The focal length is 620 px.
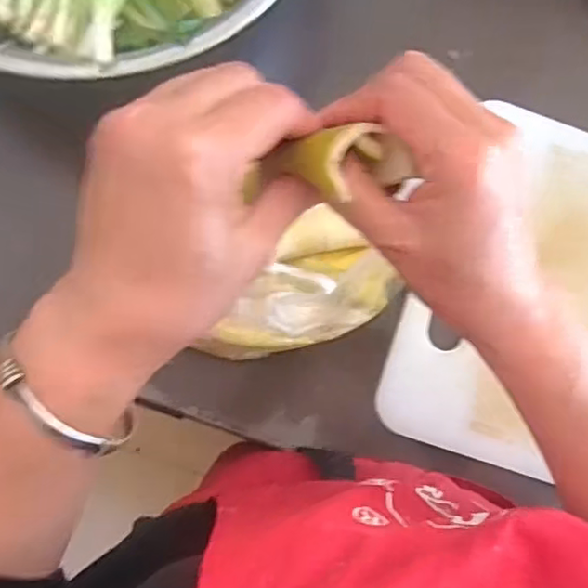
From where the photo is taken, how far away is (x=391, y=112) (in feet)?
0.789

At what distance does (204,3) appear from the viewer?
21.07 inches

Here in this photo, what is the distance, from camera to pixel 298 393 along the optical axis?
76.8cm

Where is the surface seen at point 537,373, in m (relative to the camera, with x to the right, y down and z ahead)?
(0.107, 0.035, 0.255)

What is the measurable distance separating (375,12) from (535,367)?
0.485 metres

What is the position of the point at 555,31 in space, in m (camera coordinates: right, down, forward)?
(0.253, -0.246, 0.592)

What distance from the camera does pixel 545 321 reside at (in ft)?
0.834

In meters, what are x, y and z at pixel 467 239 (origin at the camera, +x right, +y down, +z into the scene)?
(0.068, -0.020, 0.236)

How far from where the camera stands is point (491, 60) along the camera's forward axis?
62.5 centimetres

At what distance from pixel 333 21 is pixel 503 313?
479 millimetres

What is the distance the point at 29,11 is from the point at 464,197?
1.214 feet

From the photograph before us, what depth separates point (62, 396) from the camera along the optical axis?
0.241 m

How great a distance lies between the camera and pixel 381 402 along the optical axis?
47.9 cm

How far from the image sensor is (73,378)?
0.240 m

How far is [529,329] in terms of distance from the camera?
24.8cm
